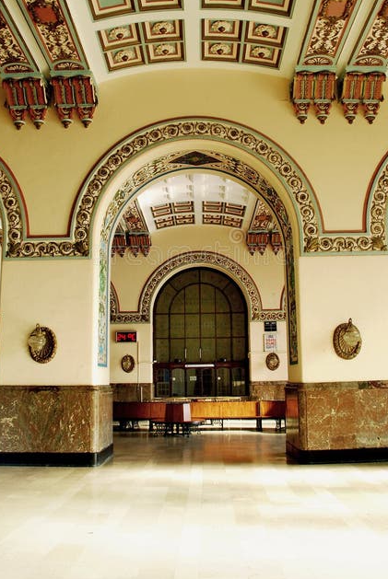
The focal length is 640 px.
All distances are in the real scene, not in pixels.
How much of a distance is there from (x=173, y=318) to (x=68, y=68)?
10.8 meters

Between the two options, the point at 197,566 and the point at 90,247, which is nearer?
the point at 197,566

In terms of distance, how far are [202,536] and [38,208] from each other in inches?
214

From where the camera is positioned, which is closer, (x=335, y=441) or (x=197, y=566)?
(x=197, y=566)

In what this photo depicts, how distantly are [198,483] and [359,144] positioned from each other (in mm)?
5063

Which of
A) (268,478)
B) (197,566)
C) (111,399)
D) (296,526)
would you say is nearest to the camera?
(197,566)

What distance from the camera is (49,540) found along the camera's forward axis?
4876 millimetres

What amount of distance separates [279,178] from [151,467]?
169 inches

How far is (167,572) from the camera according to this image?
4.14 m

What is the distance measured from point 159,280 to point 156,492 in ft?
36.5

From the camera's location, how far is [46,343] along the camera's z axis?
8725 millimetres

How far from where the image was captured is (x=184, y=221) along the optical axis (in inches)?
674

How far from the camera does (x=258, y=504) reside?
6157mm

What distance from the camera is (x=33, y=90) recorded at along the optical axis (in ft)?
28.2

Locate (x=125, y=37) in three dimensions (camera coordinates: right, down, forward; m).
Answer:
(-0.89, -3.30, 8.18)

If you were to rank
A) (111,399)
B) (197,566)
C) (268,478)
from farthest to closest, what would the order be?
(111,399) → (268,478) → (197,566)

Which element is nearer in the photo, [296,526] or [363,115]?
[296,526]

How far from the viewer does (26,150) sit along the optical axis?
8.96 meters

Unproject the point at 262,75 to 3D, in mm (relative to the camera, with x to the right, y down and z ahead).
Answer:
(982, -3078, 9053)

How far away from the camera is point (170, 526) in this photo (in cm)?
536

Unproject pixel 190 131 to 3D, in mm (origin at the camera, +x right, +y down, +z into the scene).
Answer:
(-53, -2273, 9068)

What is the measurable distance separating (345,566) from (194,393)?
1415 centimetres

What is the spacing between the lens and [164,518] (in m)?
5.62
